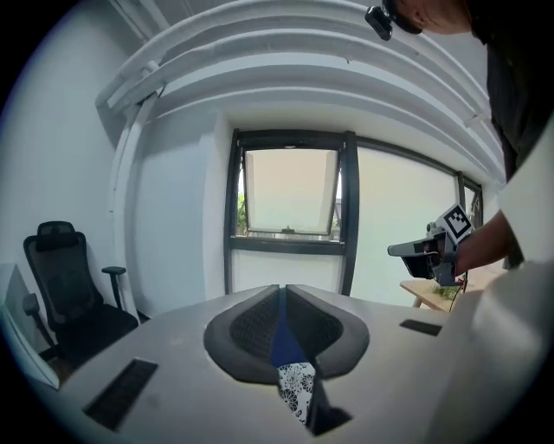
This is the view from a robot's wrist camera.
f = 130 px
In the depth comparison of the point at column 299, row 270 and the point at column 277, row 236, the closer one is the point at column 299, row 270.
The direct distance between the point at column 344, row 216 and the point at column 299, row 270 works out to 52 cm.
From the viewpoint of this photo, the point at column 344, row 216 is 87 cm away.
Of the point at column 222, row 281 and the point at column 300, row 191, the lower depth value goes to the point at column 222, row 281.
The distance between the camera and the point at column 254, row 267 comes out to 99 cm.
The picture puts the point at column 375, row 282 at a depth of 92 cm.
